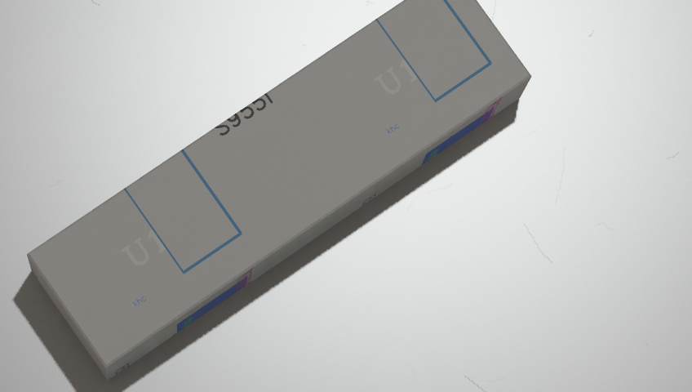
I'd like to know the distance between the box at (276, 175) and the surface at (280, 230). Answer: Straight line: 2.0 cm.
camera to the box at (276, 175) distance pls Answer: Its depth is about 100.6 cm.
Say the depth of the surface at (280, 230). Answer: The depth is 100.3 cm.
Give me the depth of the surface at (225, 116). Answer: 104.7 cm from the camera.
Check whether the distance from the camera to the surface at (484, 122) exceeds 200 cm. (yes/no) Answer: no
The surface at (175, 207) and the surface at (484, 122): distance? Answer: roughly 12.7 cm
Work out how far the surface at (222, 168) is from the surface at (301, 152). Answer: About 2.9 cm.
